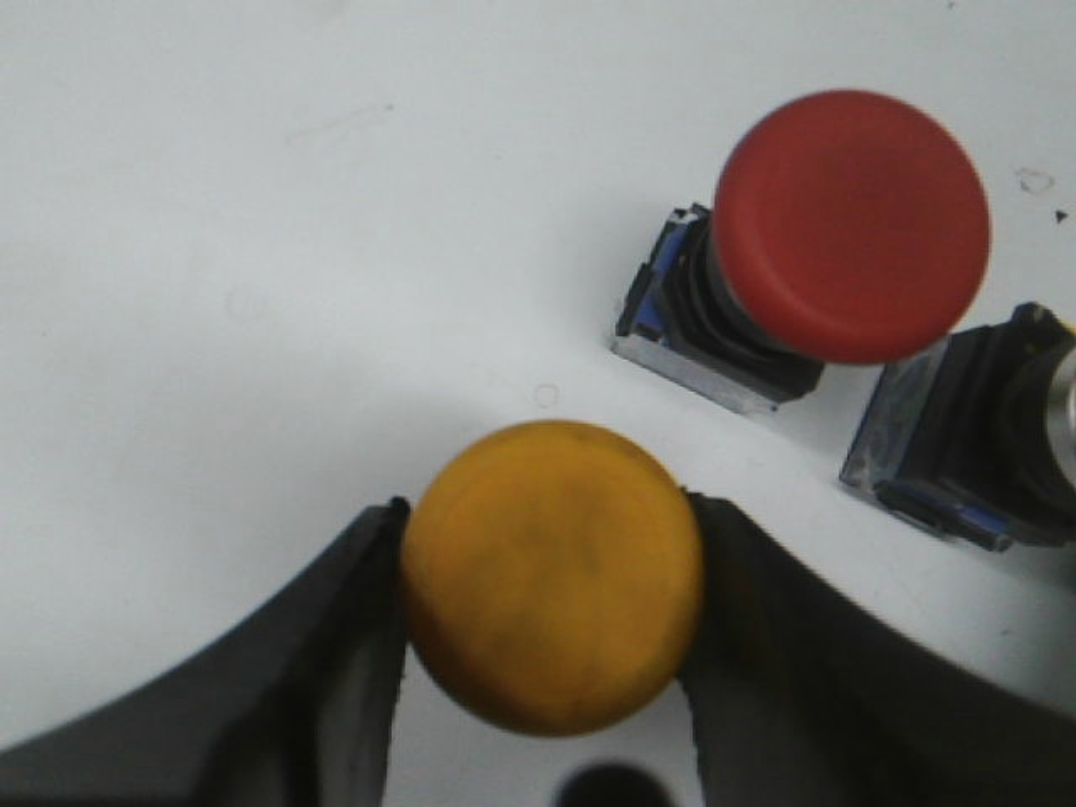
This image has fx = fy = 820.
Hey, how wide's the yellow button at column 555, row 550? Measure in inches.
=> 1.5
